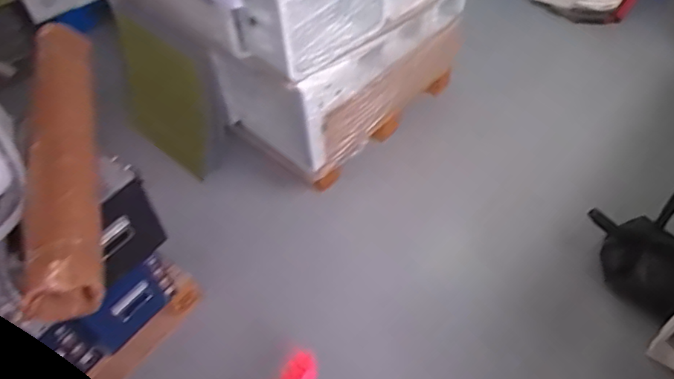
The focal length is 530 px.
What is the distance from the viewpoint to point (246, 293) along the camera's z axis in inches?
82.16

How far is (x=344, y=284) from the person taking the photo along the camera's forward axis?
215.9 centimetres

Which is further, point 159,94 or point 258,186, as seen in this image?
point 258,186

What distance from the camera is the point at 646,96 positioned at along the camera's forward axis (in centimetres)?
197.4

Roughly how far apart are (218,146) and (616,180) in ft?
4.742

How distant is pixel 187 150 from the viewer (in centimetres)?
163.1

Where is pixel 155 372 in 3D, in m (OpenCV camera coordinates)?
(-0.665, 0.673, 1.944)

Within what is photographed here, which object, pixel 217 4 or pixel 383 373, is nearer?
pixel 217 4

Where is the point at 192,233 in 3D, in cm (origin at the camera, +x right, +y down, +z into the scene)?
(-55.1, 16.9, 201.7)

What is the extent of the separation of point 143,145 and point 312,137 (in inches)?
19.49

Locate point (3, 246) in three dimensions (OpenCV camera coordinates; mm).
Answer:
(-732, 125, 1161)

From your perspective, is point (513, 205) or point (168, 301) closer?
point (168, 301)

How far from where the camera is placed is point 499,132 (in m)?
2.116

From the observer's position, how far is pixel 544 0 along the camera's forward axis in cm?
253.7

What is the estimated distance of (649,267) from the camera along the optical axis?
1506 millimetres

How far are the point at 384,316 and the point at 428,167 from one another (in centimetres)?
62.5

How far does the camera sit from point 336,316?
7.020 feet

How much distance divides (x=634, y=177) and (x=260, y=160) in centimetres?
135.1

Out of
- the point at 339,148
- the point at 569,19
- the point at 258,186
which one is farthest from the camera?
the point at 569,19

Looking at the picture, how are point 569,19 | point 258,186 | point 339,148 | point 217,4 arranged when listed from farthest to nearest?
point 569,19, point 258,186, point 339,148, point 217,4

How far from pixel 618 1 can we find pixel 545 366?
1669mm

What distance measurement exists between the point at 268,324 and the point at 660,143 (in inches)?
62.59

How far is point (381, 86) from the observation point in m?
1.739
